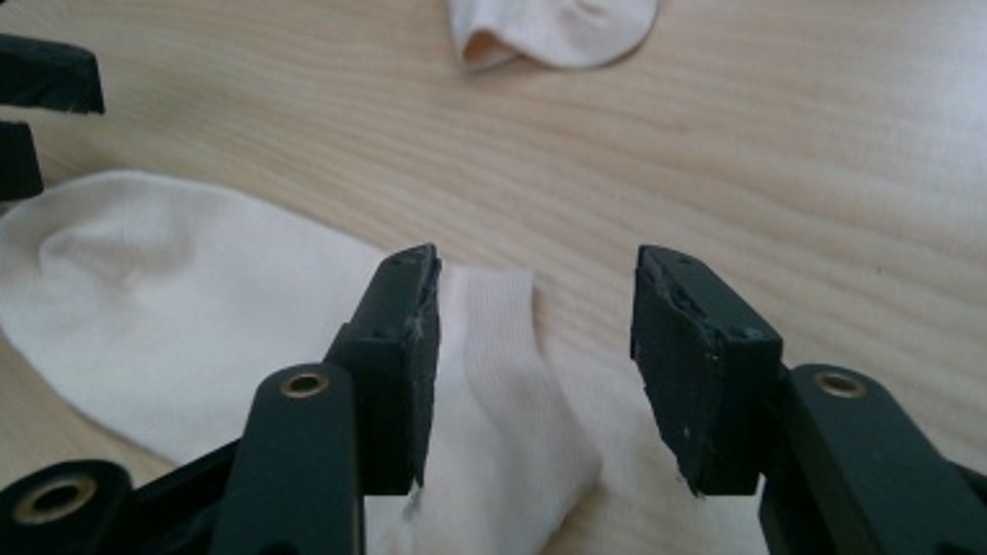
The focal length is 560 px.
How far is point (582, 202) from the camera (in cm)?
17.2
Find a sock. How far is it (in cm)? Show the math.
Position in the image: (549, 6)
Opposite edges: (450, 10), (654, 10)
Span in the image = 654 - 450 = 204 px
Actual span ≈ 7.8 cm
Distance from the camera = focal length * actual span / span in the image = 560 * 7.8 / 204 = 21.4 cm
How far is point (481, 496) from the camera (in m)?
0.115
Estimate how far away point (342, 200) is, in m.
0.196
